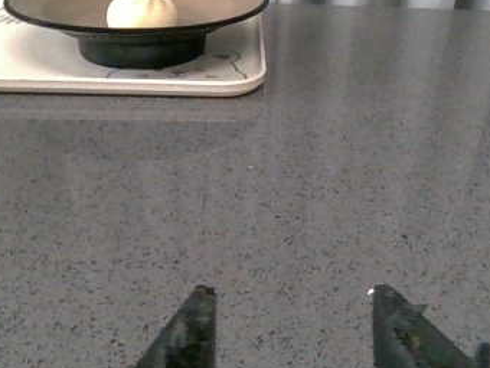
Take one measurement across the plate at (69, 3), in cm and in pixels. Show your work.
Physical size ≈ 17.5 cm
Edge pixels: (18, 18), (247, 18)
Size in pixels = 247 − 18 = 229 px
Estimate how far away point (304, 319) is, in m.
0.239
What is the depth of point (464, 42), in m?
0.576
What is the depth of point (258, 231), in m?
0.292
